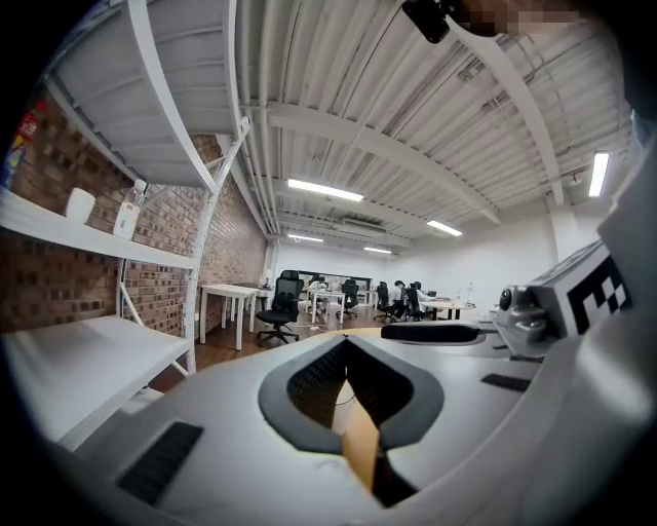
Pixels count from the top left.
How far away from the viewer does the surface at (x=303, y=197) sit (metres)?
2.968 m
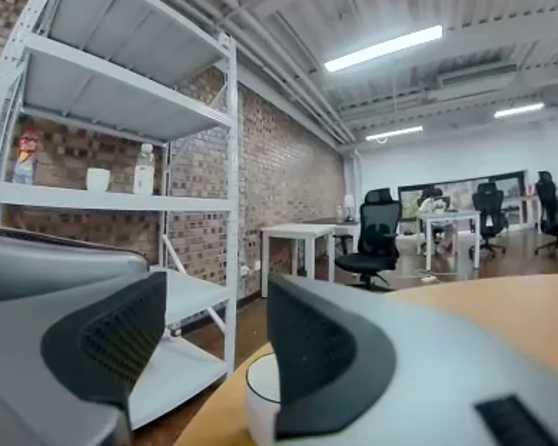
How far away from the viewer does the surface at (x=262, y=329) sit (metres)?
1.820 m
